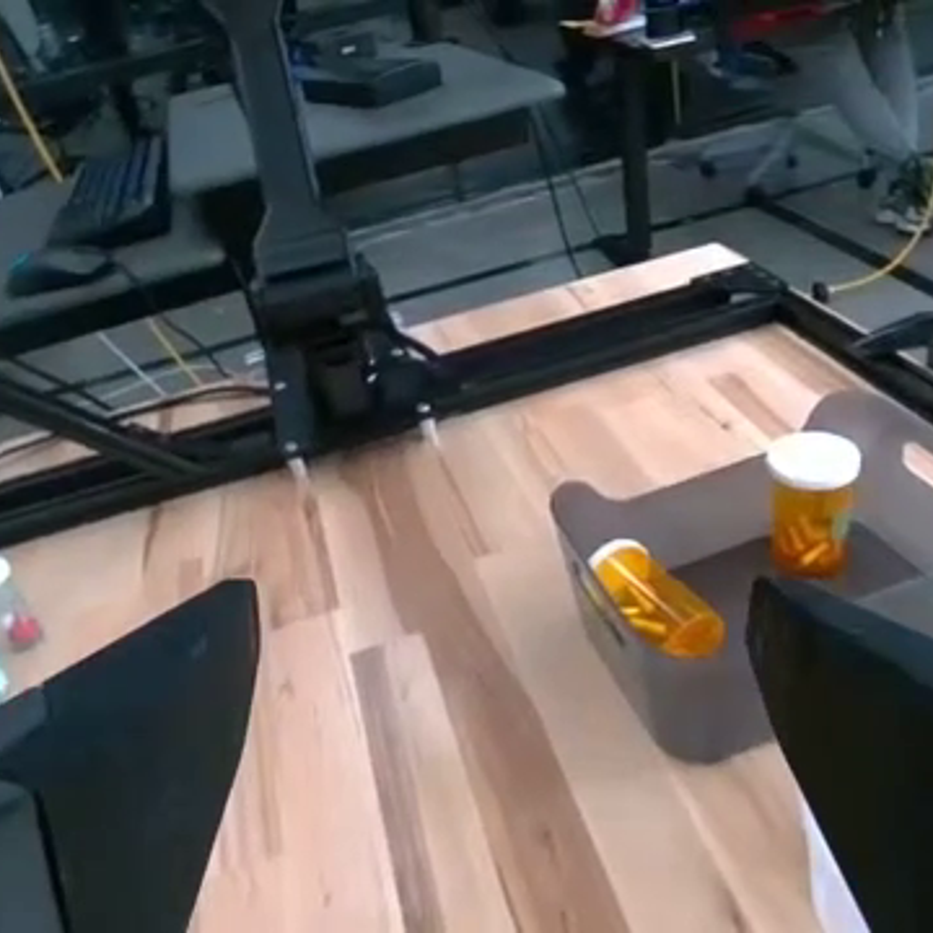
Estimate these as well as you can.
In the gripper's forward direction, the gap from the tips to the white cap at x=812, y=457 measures 0.322 metres.
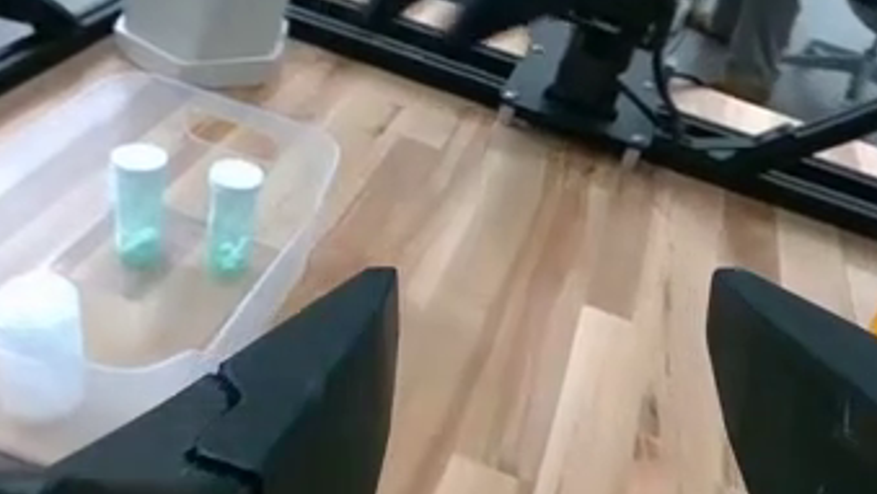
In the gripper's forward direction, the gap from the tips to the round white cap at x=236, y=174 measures 0.318 metres.
